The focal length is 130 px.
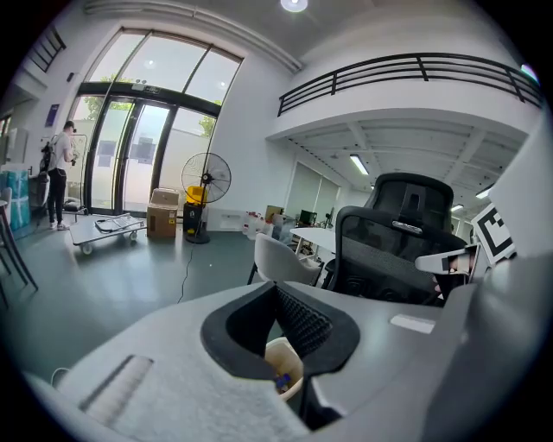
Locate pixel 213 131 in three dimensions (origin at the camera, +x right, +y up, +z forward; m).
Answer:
(-1.312, 1.863, 2.341)

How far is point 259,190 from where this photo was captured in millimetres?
3309

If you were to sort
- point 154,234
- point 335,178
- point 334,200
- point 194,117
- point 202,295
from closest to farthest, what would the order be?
point 202,295, point 154,234, point 194,117, point 335,178, point 334,200

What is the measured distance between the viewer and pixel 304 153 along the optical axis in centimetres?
390.8

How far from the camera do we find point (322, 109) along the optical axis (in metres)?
1.71

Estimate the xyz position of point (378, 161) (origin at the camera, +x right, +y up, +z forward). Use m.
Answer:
(2.786, 1.538, 2.836)

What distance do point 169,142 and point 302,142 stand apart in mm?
3321

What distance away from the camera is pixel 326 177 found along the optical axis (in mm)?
5058

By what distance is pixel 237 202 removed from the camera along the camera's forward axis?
117.88 inches

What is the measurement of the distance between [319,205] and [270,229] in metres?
3.20

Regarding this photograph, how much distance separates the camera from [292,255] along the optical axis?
630 millimetres

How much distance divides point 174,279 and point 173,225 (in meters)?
1.14

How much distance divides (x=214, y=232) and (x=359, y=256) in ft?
8.91

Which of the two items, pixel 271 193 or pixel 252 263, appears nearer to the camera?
pixel 252 263

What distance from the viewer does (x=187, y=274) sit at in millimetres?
1187

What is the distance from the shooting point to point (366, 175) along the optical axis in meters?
4.15

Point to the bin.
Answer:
(288, 364)

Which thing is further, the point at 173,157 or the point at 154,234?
the point at 173,157
